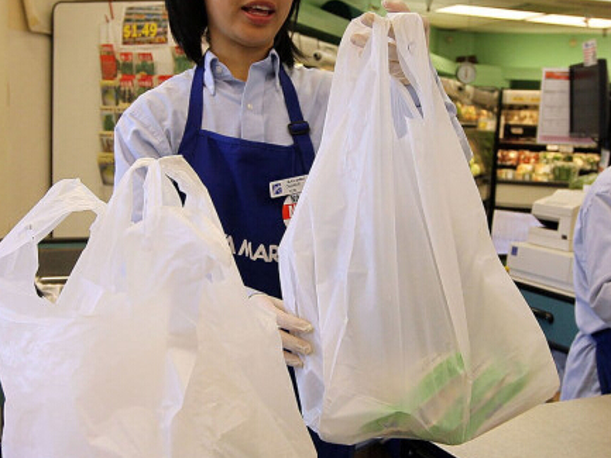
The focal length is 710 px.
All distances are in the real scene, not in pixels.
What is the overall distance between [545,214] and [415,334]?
214cm

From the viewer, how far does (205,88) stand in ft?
4.05

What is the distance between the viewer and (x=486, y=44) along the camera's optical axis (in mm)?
13288

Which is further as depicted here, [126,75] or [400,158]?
[126,75]

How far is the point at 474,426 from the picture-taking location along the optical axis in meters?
0.77

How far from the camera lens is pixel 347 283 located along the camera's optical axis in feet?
2.50

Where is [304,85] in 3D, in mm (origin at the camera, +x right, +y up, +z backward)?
(-2, 265, -1297)

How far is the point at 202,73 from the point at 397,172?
0.54 m

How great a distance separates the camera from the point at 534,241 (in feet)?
9.32

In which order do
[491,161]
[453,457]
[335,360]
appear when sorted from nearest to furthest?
1. [335,360]
2. [453,457]
3. [491,161]

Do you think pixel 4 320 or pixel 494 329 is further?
pixel 494 329

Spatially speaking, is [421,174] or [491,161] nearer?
[421,174]

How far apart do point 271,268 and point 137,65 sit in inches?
124

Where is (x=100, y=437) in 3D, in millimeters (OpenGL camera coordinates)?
(-155, -159, -552)

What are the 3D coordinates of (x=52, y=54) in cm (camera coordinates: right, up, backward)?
(-154, 107, -438)

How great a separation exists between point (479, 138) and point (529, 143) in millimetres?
5328

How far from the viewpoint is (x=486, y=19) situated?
1147cm

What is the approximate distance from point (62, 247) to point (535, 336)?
5.43 feet

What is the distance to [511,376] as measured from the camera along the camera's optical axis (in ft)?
2.58

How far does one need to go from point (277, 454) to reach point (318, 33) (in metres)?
6.20

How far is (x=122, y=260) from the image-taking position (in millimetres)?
652

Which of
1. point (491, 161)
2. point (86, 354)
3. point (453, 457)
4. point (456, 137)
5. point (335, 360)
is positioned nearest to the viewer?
point (86, 354)

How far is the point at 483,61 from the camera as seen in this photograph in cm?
1332
